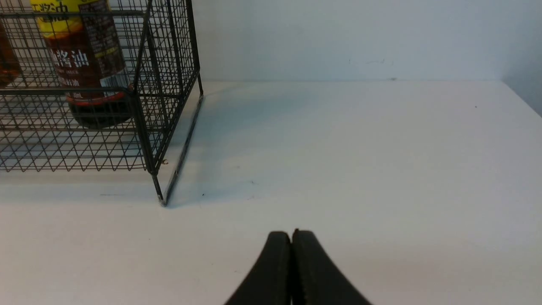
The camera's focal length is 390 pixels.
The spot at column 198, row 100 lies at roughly 53.9 cm from the camera.
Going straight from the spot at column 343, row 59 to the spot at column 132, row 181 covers 33.4 cm.
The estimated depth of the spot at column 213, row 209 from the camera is 35.9 cm.
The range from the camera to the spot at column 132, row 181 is 39.7 cm.
